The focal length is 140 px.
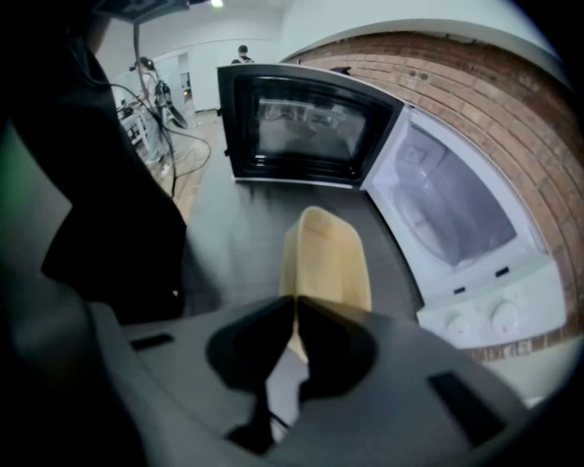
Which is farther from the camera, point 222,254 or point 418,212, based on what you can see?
point 418,212

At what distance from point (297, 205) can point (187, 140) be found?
2.965 meters

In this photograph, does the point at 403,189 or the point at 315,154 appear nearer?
the point at 315,154

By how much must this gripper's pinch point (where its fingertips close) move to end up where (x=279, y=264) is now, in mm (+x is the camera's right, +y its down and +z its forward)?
(-19, 7, 121)

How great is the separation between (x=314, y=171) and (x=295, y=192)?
2.86 inches

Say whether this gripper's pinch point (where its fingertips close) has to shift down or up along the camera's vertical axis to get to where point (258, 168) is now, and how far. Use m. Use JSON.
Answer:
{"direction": "up", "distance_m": 0.197}

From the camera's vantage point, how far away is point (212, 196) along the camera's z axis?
0.285 m

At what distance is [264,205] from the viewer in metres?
0.290

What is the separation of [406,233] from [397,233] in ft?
0.073

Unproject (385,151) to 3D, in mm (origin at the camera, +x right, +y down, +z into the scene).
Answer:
(209, -180, 258)

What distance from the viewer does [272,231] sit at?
0.853 feet

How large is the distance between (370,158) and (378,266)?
24.8cm

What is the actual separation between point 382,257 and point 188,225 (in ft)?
1.341

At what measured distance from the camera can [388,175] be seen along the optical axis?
12.41 inches

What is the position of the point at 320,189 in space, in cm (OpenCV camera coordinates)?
(6.6, -10.4, 33.9)

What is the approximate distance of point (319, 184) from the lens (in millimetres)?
348

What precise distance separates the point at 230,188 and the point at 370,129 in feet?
1.115

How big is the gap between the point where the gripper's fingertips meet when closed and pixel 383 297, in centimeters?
21.2

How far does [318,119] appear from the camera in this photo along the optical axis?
0.725ft

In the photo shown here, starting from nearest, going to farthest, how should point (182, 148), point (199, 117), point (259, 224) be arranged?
point (259, 224) < point (182, 148) < point (199, 117)

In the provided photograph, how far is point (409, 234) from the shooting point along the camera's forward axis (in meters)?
0.248

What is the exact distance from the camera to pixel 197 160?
5.053 ft

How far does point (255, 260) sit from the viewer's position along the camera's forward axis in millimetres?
226

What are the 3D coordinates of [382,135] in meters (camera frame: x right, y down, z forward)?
(0.187, -0.202, 0.230)

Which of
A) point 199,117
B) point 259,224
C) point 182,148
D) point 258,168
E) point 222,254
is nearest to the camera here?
point 222,254

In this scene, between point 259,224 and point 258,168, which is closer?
point 259,224

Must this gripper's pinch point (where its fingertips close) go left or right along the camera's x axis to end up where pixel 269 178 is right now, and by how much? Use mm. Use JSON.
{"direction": "left", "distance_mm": 56}
